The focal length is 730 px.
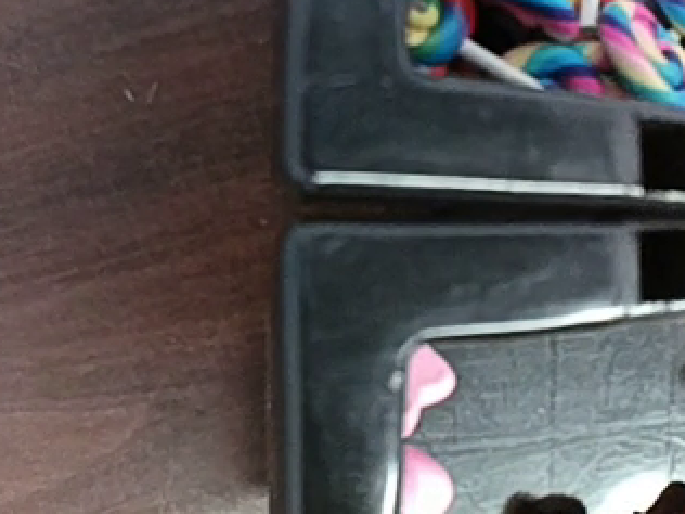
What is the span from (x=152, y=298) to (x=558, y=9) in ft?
0.396

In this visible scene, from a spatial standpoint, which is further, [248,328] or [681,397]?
[248,328]

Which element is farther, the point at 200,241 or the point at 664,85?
the point at 200,241

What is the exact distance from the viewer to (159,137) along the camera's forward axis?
7.17 inches

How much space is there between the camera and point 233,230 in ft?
0.612

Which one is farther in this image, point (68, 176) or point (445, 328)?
point (68, 176)

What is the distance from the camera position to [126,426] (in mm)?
187

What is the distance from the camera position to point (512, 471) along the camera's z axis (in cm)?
14.0

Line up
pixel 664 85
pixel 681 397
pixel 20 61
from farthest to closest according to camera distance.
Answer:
pixel 20 61 > pixel 681 397 > pixel 664 85

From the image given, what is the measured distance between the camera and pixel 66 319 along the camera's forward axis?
7.19 inches

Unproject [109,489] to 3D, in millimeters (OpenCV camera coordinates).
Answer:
(-63, 65, 187)

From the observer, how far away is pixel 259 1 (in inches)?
7.18

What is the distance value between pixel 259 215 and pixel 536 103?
0.439 feet

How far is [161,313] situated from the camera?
186mm

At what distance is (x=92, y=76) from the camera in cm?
17.8

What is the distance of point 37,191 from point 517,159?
153mm

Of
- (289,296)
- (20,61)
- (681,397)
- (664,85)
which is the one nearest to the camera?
(289,296)

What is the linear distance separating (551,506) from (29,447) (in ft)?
0.442

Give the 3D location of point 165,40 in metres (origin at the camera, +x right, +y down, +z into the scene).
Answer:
(-0.046, -0.056, 0.180)

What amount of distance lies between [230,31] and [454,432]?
0.375 ft

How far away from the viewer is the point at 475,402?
13.9 centimetres

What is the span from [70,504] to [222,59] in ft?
0.421

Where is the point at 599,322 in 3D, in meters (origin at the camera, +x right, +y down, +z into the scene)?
(0.022, 0.006, 0.061)
